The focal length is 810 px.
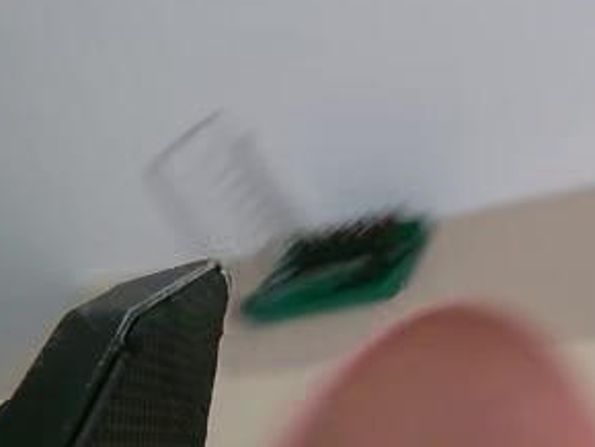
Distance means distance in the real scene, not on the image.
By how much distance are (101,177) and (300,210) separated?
8.93 inches

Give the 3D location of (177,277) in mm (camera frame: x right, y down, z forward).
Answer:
(-13, 6, 93)

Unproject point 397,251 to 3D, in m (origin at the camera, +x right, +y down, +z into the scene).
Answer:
(0.080, 0.022, 0.640)

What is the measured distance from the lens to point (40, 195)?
3.064ft

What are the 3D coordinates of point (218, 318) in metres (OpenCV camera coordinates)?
(-0.009, 0.012, 0.102)

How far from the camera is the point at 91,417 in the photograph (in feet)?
0.22

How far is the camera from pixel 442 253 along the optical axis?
634 millimetres

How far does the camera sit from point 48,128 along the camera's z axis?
0.88 m

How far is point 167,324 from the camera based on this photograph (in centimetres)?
8.3

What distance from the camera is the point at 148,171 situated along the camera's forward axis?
33.20 inches

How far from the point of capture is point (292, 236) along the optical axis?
781 millimetres

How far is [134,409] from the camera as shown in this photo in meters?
0.07

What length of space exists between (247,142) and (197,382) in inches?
26.81

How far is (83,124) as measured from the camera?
85.2 cm
